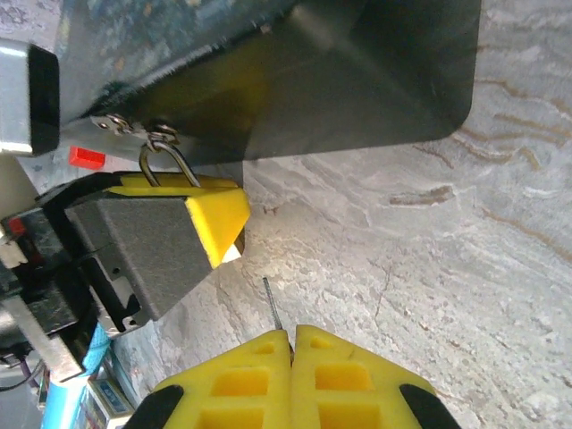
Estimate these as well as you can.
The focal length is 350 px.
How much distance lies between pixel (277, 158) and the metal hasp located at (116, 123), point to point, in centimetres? About 7.9 centimeters.
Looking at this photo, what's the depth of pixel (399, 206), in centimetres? Close to 13.4 centimeters.
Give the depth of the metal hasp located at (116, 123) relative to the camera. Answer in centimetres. The camera is 14.6 centimeters from the metal hasp located at (116, 123).
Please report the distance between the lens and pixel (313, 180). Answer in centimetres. The camera is 16.7 centimeters from pixel (313, 180).
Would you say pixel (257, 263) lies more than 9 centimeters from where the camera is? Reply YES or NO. YES.
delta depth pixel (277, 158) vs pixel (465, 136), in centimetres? Around 6.7 centimeters deeper.
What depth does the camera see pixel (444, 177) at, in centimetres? The camera is 12.3 centimeters from pixel (444, 177).
